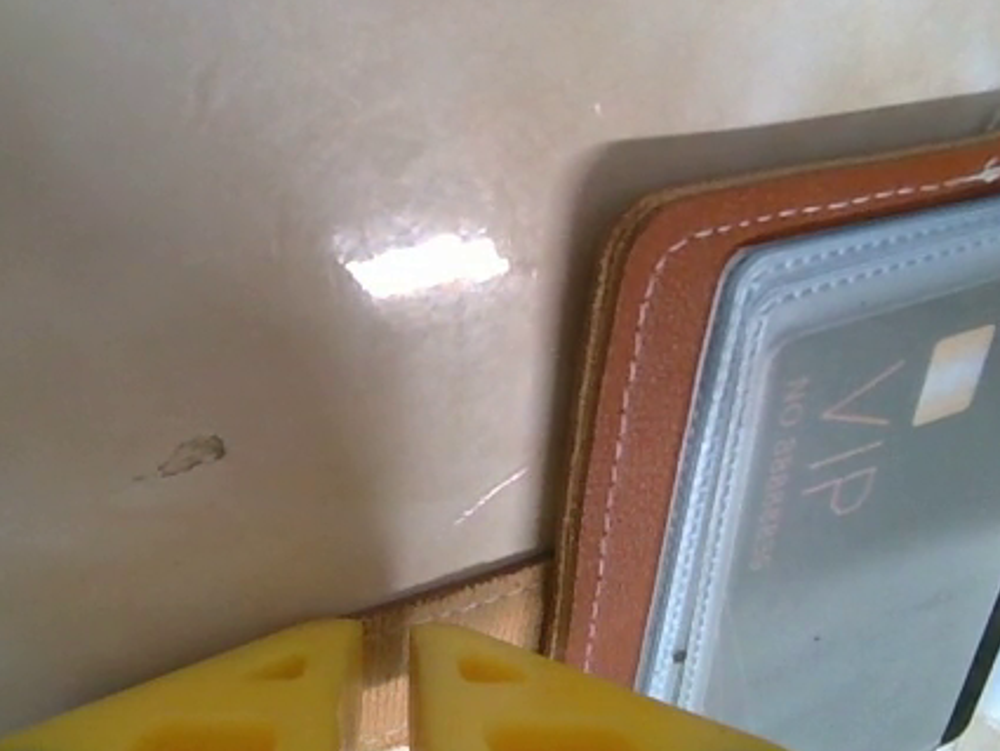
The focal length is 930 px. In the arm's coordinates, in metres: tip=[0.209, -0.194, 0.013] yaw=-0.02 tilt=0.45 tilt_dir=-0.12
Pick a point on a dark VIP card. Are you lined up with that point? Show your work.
Dark VIP card: pixel (885, 509)
Where the gripper would land: (377, 656)
Offset right in the picture: about 0.059 m
Offset up in the picture: about 0.007 m
Picture right, in the arm's axes = (cos(yaw), sin(yaw)) = (cos(-0.02), sin(-0.02)) = (1.000, -0.020)
Picture up, in the arm's axes = (-sin(yaw), cos(yaw)) = (0.020, 1.000)
Move = offset right * picture right + offset up * picture up = 0.059 * (1.000, -0.020) + 0.007 * (0.020, 1.000) = (0.059, 0.006) m
Target = tip + move = (0.209, -0.194) + (0.059, 0.006) = (0.268, -0.188) m
Distance to move = sqrt(0.059^2 + 0.006^2) = 0.059 m
Lined up (within 0.02 m)? 0.059 >= 0.02, so no
